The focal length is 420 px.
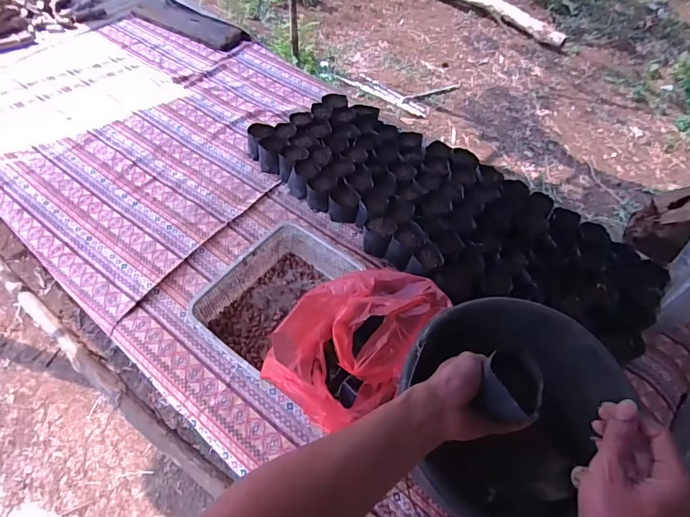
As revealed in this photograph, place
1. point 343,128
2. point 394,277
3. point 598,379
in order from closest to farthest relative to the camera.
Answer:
1. point 598,379
2. point 394,277
3. point 343,128

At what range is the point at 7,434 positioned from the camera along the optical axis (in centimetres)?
136.3

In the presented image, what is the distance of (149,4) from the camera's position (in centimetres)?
149.1

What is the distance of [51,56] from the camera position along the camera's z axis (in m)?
1.270

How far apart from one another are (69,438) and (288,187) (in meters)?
1.172

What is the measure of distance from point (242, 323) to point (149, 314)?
0.603 ft

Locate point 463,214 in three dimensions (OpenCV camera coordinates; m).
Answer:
(0.254, -0.095, 0.933)

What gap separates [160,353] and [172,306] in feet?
0.331

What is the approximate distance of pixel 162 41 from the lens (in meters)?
1.364

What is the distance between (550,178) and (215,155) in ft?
7.407

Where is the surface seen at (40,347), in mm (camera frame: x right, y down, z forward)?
(-1172, 342, 1549)

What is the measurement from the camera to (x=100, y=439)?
137.5cm

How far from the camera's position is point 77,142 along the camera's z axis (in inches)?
41.43

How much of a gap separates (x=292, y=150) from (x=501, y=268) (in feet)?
1.761

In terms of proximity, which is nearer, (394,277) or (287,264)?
(394,277)

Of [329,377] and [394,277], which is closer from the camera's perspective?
[329,377]

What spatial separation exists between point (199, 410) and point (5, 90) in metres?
1.115

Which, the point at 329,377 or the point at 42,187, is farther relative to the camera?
the point at 42,187

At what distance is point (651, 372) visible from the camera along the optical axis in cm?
83.8

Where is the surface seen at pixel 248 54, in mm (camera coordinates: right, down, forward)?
(-315, -665, 1357)

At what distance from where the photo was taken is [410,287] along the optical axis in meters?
0.756

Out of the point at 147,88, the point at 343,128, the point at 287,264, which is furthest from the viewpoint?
the point at 147,88

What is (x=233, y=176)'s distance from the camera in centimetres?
103.6
